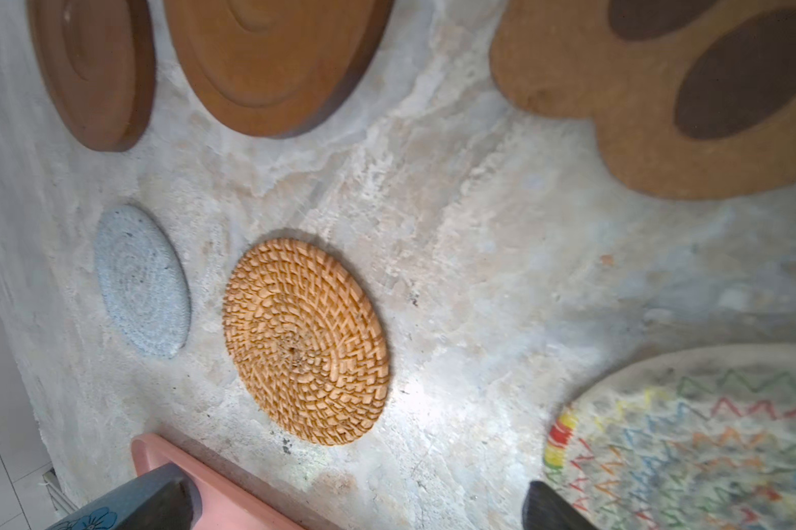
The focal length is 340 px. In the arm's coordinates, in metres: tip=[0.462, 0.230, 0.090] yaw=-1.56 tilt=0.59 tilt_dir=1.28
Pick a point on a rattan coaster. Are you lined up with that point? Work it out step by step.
Rattan coaster: pixel (306, 342)
Spot straight below the gripper: (428, 386)
Error right in the image ≈ -0.064 m
Error up in the image ≈ 0.007 m
Image right, in the arm's axes = (cos(yaw), sin(yaw)) = (cos(-1.56), sin(-1.56)) = (0.011, -1.000)
Image up, in the arm's axes = (-sin(yaw), cos(yaw)) = (1.000, 0.011)
Move = error right × image right + error up × image up = -0.064 × (0.011, -1.000) + 0.007 × (1.000, 0.011) = (0.006, 0.064) m
Goal = tip + move = (0.462, 0.230) + (0.006, 0.064) = (0.468, 0.294) m
Length of the move = √(0.006² + 0.064²) = 0.064 m
Lined up (within 0.02 m)? 0.064 ≥ 0.02, so no
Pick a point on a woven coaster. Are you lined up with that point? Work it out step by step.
Woven coaster: pixel (700, 455)
Spot straight below the gripper: (428, 386)
Error right in the image ≈ 0.085 m
Error up in the image ≈ 0.007 m (measured in the arm's xy plane; from this camera angle, the point appears below the landing spot)
Image right, in the arm's axes = (cos(yaw), sin(yaw)) = (cos(-1.56), sin(-1.56)) = (0.011, -1.000)
Image up, in the arm's axes = (-sin(yaw), cos(yaw)) = (1.000, 0.011)
Move = error right × image right + error up × image up = 0.085 × (0.011, -1.000) + 0.007 × (1.000, 0.011) = (0.008, -0.085) m
Goal = tip + move = (0.462, 0.230) + (0.008, -0.085) = (0.470, 0.145) m
Length of the move = √(0.008² + (-0.085)²) = 0.085 m
Lined up (within 0.02 m)? 0.085 ≥ 0.02, so no
